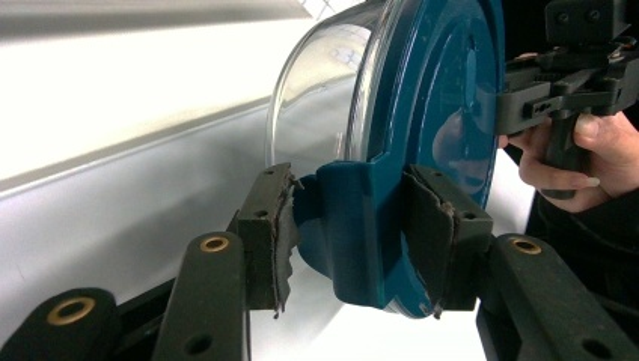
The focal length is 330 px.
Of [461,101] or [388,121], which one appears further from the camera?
[461,101]

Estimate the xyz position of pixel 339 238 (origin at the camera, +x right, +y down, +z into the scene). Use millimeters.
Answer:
(6, 17, 99)

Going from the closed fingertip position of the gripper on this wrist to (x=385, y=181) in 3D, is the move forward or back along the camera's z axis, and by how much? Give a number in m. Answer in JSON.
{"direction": "back", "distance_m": 0.019}

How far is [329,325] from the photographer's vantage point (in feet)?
0.65

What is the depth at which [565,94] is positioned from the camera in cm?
19.1

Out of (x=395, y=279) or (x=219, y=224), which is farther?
(x=219, y=224)

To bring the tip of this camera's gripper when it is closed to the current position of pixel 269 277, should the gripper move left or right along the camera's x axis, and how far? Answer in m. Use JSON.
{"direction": "left", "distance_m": 0.021}

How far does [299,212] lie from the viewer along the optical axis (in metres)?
0.10

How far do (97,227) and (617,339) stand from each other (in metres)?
0.19

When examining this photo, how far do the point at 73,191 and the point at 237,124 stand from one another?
4.41 inches

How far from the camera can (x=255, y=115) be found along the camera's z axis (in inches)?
10.10

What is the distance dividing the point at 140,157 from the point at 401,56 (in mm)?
161

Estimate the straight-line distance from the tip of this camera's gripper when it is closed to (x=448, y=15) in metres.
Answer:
0.08

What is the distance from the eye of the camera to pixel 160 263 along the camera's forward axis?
0.546 feet

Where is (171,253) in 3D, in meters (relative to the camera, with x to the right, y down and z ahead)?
(-0.078, 0.038, 0.172)

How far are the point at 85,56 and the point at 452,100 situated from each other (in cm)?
20.5

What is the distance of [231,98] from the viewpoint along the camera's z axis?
234 mm

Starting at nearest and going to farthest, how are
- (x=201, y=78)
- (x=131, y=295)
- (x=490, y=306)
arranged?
1. (x=490, y=306)
2. (x=131, y=295)
3. (x=201, y=78)

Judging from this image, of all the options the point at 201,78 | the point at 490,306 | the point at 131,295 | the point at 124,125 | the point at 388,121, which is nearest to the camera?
the point at 490,306

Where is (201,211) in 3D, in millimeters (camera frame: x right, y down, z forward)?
(-70, 18, 192)

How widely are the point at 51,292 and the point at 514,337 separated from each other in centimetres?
17.1

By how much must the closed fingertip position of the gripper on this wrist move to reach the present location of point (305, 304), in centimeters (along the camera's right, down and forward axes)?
(-1.8, 6.7, 8.2)

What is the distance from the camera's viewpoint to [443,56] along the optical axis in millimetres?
123

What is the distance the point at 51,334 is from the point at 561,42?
0.32m

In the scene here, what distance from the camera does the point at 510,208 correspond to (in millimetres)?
400

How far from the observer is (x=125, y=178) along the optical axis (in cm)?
17.9

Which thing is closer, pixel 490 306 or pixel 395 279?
pixel 490 306
